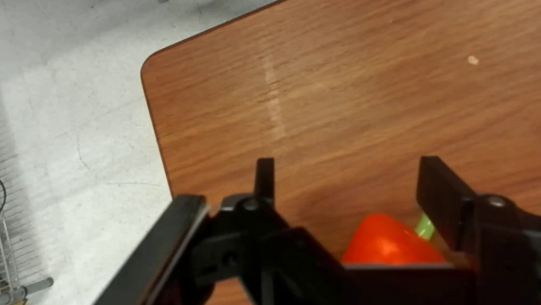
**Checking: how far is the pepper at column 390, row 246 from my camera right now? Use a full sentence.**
From where the picture was taken, the pepper at column 390, row 246 is about 17.1 centimetres away.

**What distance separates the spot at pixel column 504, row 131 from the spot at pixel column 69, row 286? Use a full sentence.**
The spot at pixel column 504, row 131 and the spot at pixel column 69, row 286 are 117.5 centimetres apart.

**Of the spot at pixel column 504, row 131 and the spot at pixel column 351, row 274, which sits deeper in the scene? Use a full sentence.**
Of the two, the spot at pixel column 504, row 131 and the spot at pixel column 351, row 274, the farther is the spot at pixel column 504, row 131.

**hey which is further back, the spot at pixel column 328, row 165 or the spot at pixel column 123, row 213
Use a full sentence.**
Of the two, the spot at pixel column 328, row 165 and the spot at pixel column 123, row 213, the farther is the spot at pixel column 123, row 213.

